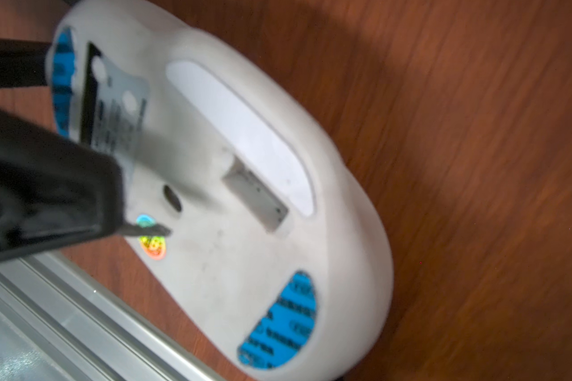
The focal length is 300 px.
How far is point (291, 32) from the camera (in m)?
0.08
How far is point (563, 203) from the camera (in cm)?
6.8
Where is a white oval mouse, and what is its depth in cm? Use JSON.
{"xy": [272, 263], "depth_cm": 6.7}
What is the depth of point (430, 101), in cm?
7.3
